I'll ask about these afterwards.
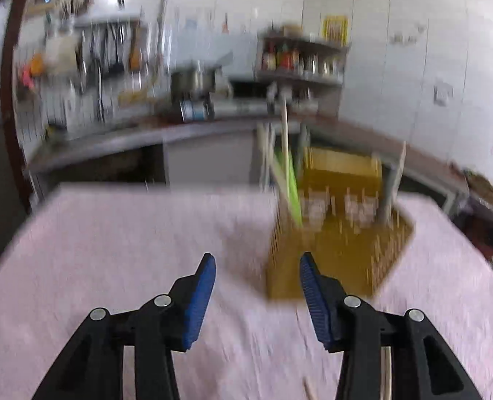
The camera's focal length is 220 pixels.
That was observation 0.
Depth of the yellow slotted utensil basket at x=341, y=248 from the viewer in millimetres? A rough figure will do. 202
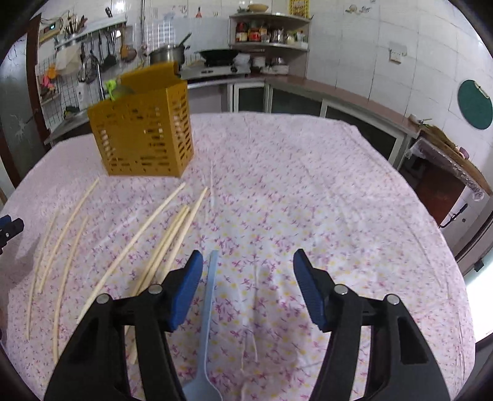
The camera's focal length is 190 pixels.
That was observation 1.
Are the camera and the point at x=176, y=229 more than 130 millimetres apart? yep
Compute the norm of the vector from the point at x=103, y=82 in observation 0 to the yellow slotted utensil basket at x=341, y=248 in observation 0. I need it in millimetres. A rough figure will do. 1342
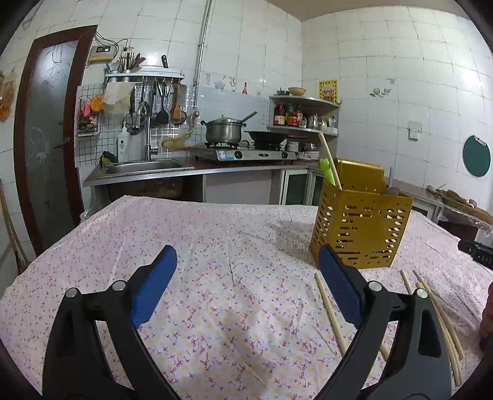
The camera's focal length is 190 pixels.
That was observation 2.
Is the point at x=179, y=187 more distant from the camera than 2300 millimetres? nope
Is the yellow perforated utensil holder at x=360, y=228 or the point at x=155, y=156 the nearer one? yellow perforated utensil holder at x=360, y=228
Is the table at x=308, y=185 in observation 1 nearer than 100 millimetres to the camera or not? nope
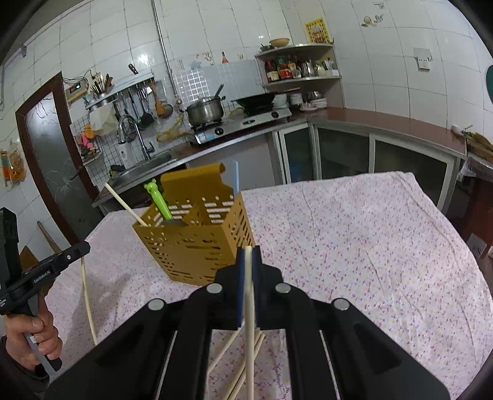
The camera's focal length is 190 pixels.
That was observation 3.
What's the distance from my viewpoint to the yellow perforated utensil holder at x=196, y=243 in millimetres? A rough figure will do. 217
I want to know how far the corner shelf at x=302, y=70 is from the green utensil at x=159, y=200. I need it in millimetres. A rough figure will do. 1685
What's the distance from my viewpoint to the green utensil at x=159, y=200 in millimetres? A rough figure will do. 284
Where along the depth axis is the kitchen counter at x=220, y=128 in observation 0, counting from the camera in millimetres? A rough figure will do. 1007
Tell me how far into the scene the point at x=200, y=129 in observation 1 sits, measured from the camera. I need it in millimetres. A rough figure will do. 393
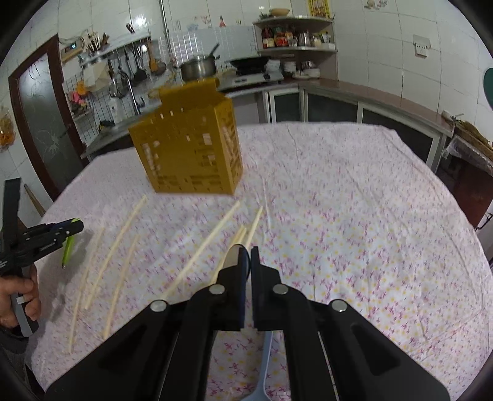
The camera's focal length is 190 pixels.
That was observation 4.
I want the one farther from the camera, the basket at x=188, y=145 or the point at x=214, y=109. basket at x=188, y=145
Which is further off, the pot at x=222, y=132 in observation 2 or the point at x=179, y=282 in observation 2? pot at x=222, y=132 in observation 2
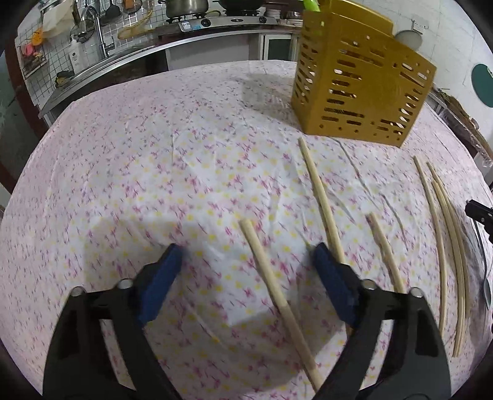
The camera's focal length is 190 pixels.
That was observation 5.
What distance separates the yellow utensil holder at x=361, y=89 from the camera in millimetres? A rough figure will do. 135
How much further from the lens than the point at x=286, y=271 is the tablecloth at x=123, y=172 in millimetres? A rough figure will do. 37
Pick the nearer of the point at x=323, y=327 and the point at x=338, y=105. point at x=323, y=327
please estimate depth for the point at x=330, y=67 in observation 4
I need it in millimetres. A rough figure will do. 1335
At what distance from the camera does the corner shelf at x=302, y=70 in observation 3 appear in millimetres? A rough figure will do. 1330
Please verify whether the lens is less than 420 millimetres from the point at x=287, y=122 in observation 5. yep
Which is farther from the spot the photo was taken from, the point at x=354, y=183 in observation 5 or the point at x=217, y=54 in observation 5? point at x=217, y=54 in observation 5
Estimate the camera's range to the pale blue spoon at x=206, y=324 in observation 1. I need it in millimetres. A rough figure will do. 127
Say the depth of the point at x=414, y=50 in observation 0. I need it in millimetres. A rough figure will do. 994
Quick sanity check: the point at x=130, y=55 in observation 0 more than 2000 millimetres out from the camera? nope
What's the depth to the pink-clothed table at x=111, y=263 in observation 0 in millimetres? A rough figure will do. 270
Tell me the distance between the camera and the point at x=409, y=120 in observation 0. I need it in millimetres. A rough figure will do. 1242
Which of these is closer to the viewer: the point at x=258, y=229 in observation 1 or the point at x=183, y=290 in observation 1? point at x=183, y=290 in observation 1
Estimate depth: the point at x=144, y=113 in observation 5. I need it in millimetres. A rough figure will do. 200
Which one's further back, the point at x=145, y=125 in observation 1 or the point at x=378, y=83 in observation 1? point at x=378, y=83 in observation 1
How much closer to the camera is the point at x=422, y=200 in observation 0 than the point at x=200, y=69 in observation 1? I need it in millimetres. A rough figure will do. 437
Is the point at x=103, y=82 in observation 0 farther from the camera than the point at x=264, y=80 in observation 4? nope
